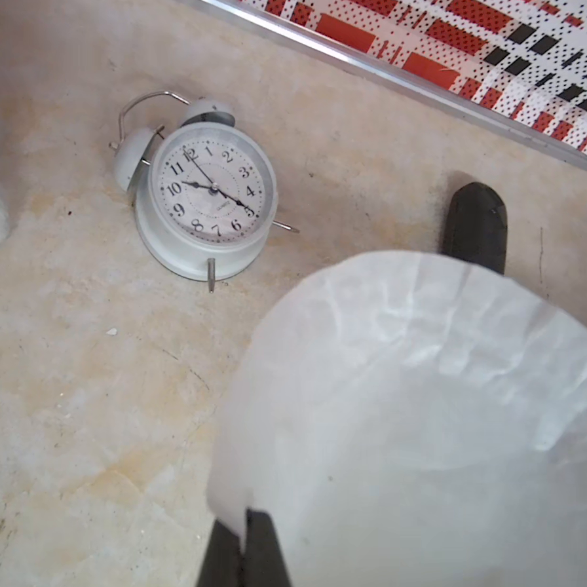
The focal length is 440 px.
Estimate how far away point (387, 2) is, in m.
0.473
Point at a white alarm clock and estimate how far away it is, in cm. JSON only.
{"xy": [200, 183], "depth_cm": 34.7}
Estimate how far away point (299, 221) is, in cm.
41.4
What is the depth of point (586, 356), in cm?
12.6
